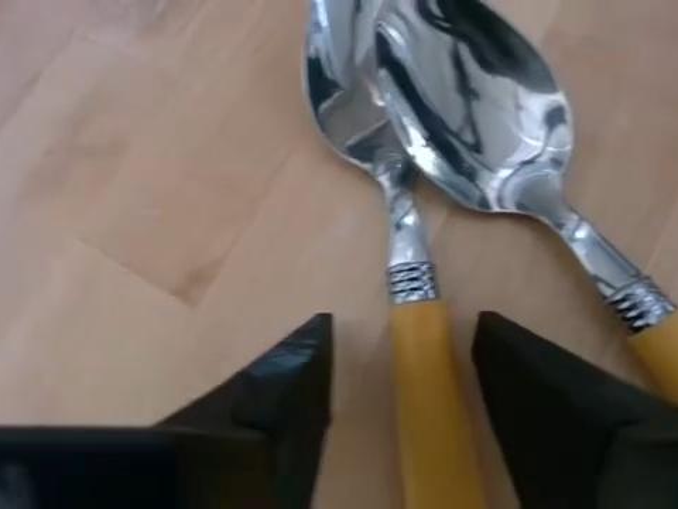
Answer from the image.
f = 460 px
[request] distance from camera to the orange handle at pixel 430,371? A rough figure will do. Tell me briefly.
[reply] It's about 3 inches away.
[request] Check which of the spot at pixel 661,171 and the spot at pixel 133,306 is farther from the camera. Tell me briefly.
[reply] Farther: the spot at pixel 133,306
[request] Tell me the distance from the camera to the spot at pixel 209,85. A rough figure will do. Tell me briefly.
[reply] 5 inches or so.
[request] Not the pixel distance, the real one: how far is the orange handle at pixel 430,371 from the spot at pixel 667,238? A rough figure will do. Tell me briefly.
[reply] Looks like 2 inches.
[request] Range to the spot at pixel 373,77? A rough figure will do. Tell me briefly.
[reply] Its depth is about 4 inches.
[request] Determine whether the spot at pixel 475,38 is located at a distance greater than 2 inches from the camera.
[reply] Yes.
[request] How far does the camera sit from the spot at pixel 608,177? A rough figure will do. Tell me briefly.
[reply] Estimated at 4 inches.
[request] How far do you reckon the spot at pixel 209,85 is from the spot at pixel 133,306? A rough figure will do. Tell me briefly.
[reply] Estimated: 2 inches.
